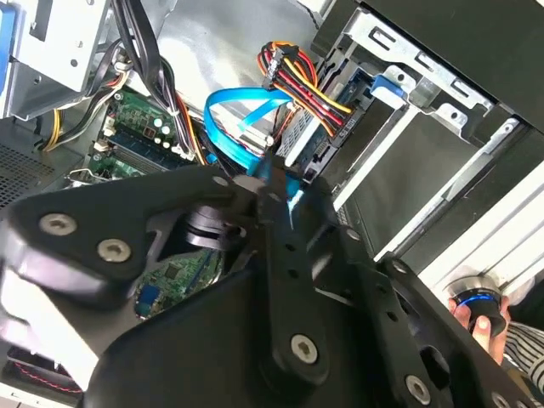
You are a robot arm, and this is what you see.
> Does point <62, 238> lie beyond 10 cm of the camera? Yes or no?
no
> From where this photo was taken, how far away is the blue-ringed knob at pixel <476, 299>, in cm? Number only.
41.4
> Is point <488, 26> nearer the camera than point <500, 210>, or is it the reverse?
point <488, 26>
